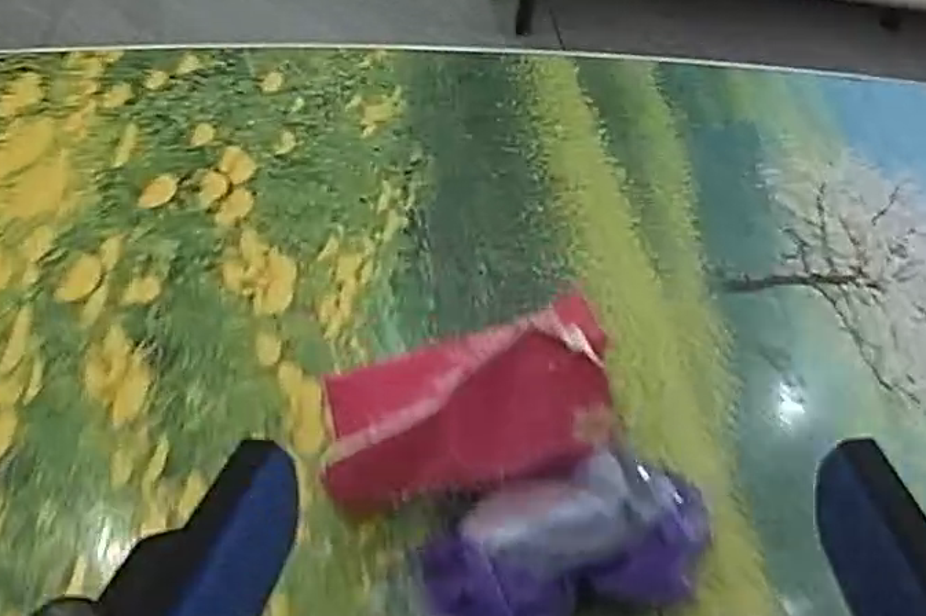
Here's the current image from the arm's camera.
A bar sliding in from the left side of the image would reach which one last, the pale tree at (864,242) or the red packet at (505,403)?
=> the pale tree
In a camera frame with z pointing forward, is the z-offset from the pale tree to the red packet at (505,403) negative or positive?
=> negative
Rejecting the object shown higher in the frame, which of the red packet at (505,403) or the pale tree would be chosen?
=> the red packet
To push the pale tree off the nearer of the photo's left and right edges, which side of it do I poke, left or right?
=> left
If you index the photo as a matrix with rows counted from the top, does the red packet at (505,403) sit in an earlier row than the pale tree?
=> no
